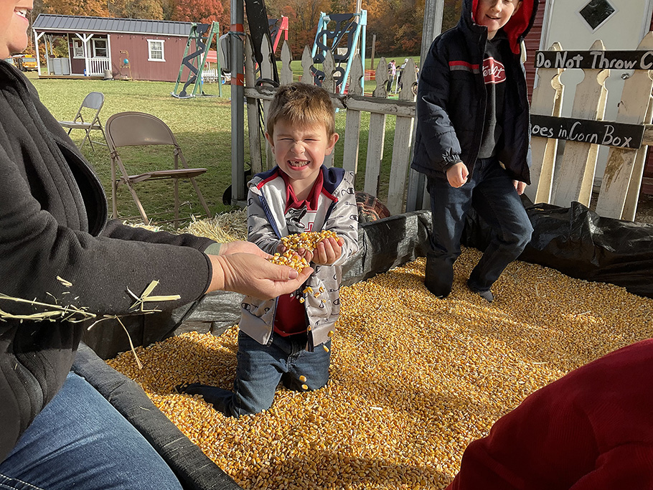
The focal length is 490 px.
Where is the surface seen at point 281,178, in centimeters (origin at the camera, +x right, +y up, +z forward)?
(-21, 31, 225)

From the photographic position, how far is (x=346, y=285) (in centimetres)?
355

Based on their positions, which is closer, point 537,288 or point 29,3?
point 29,3

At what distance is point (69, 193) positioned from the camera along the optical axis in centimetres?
117

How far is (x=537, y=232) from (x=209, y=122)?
12.3 meters

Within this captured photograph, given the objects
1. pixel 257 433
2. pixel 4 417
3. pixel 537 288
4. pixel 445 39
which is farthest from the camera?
pixel 537 288

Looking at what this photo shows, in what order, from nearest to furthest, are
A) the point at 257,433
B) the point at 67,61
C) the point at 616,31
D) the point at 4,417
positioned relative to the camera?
the point at 4,417 → the point at 257,433 → the point at 616,31 → the point at 67,61

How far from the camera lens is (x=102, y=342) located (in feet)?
8.14

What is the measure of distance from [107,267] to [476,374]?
2120 mm

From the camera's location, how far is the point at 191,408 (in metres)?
2.23

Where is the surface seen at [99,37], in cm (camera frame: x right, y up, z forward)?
(-1884, 1720, 4031)

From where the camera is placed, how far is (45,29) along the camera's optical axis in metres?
38.3

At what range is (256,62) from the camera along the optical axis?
223 inches

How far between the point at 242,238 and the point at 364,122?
12311 mm

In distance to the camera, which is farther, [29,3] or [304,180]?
[304,180]

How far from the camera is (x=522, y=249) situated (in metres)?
3.40

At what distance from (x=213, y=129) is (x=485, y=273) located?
36.0ft

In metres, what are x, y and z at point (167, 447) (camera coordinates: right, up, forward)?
(-0.49, -0.62, 1.49)

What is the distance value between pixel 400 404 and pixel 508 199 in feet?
5.71

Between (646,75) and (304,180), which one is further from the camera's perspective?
(646,75)

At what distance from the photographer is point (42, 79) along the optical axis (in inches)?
1199

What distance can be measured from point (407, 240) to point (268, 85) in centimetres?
267

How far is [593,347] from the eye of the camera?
292 centimetres
